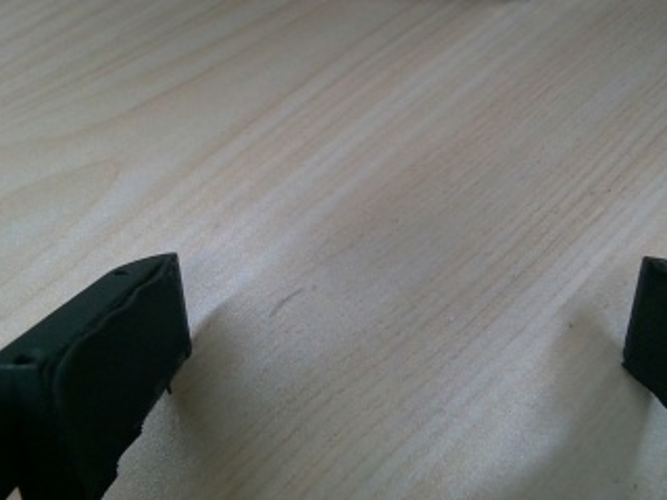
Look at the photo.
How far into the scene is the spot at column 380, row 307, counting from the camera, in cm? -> 10.2 centimetres
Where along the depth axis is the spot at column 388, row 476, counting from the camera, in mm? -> 87 millimetres
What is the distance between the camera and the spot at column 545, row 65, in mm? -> 128 millimetres
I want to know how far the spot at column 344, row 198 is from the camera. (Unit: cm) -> 11.4 centimetres
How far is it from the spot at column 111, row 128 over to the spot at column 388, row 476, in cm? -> 11.3 centimetres
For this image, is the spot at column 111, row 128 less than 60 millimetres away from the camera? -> no
